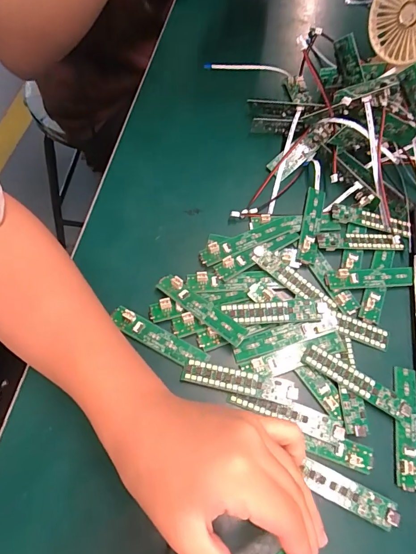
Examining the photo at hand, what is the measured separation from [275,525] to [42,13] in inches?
16.98

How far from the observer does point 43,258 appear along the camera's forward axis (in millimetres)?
262

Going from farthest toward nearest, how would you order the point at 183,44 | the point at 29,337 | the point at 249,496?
the point at 183,44 → the point at 29,337 → the point at 249,496

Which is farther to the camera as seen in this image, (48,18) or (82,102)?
(82,102)

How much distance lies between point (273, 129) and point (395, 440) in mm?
300

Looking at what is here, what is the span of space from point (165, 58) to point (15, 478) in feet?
1.40

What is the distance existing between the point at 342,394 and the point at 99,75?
0.58 m

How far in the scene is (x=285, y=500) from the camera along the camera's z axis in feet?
0.54

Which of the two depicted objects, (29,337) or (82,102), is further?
(82,102)

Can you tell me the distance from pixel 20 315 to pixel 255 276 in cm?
17.6

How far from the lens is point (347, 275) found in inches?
11.59

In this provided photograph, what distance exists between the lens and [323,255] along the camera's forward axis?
31.0cm

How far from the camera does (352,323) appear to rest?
0.936 feet

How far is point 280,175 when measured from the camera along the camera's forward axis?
34.6 centimetres

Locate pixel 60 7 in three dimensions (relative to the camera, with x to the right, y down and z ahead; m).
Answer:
(-0.130, -0.238, 0.323)

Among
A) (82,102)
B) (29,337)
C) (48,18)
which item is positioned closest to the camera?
(29,337)

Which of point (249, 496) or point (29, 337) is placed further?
point (29, 337)

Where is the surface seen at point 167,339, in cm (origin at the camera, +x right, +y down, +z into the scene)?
(-3.1, 4.9, 27.8)

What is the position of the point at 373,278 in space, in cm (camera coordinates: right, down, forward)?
(14.2, 0.2, 29.9)

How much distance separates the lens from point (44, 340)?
227 millimetres

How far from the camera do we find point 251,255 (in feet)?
0.99

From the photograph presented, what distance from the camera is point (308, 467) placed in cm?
24.2

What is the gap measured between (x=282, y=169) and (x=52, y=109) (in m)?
0.47
